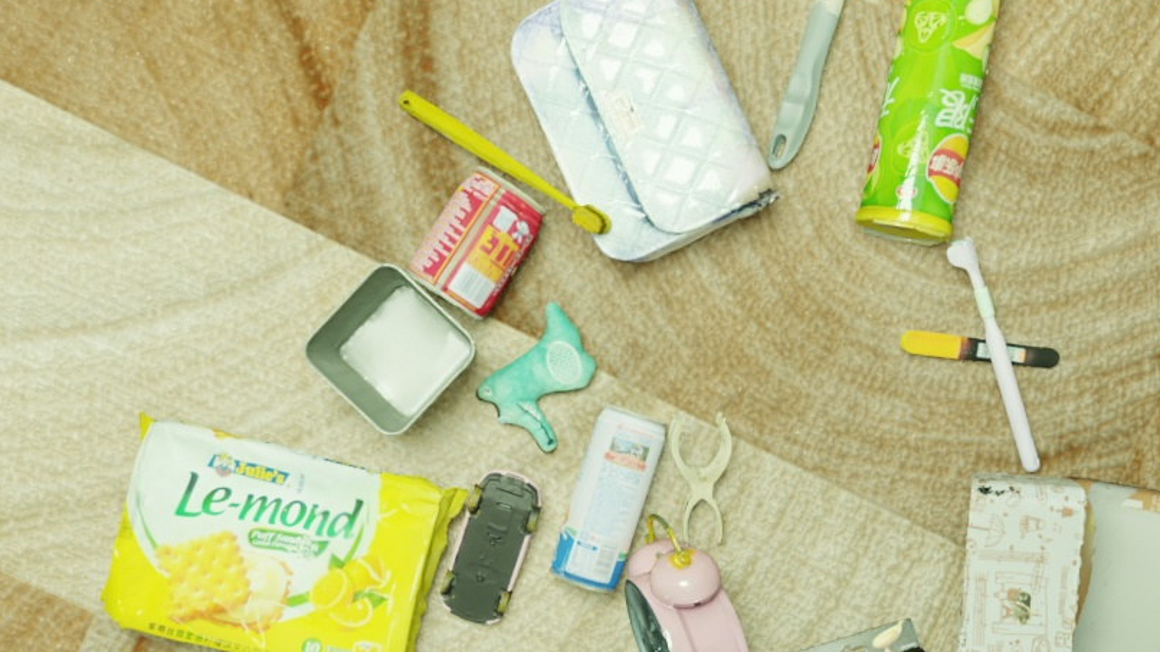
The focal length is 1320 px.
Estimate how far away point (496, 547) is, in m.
0.978
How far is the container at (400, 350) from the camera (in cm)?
93.8
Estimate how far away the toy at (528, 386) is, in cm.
98.8
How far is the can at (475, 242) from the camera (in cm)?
95.6
